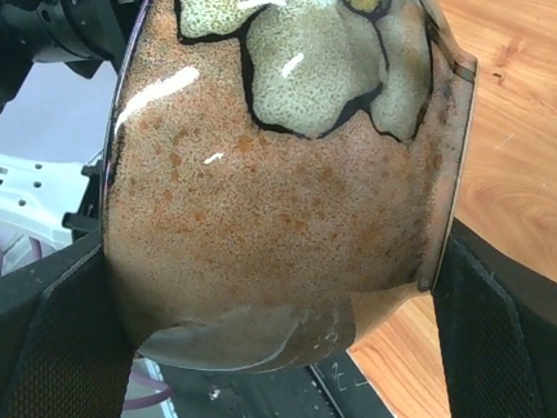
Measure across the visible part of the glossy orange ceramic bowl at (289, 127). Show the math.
Physical size ≈ 6.4 cm
Edge pixels: (114, 111), (457, 175)
Size in the image = √((457 − 114)² + (175 − 111)²) = 349 px
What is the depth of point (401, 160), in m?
0.101
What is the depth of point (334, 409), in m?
0.417
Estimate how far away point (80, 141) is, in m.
0.767
